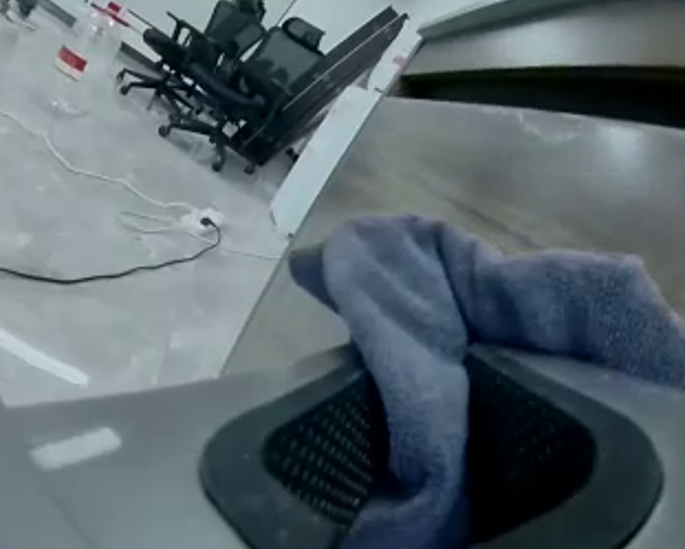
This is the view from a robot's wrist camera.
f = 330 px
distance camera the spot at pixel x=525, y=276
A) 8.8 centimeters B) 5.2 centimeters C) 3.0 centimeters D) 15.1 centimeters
A
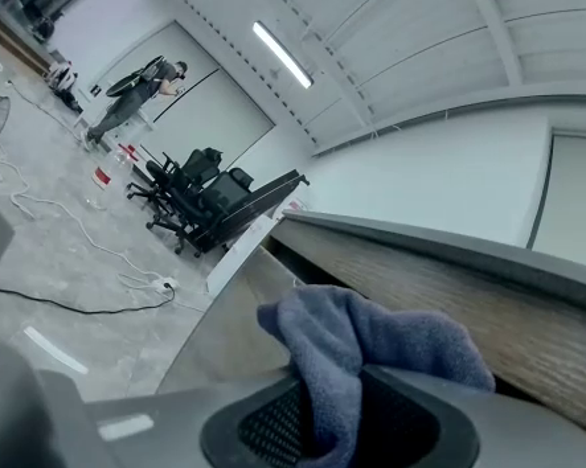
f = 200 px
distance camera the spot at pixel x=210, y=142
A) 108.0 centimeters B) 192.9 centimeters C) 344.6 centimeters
C
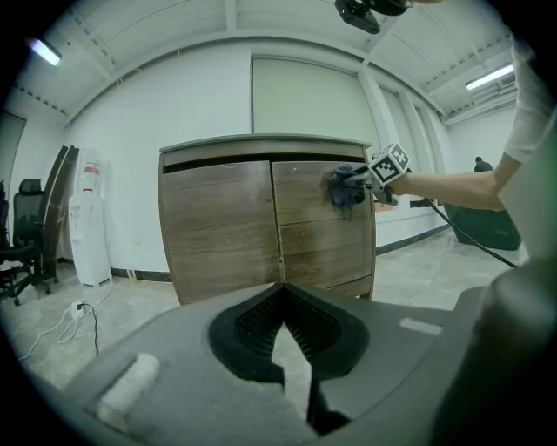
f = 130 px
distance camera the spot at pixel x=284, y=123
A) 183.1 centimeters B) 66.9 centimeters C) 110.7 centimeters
C
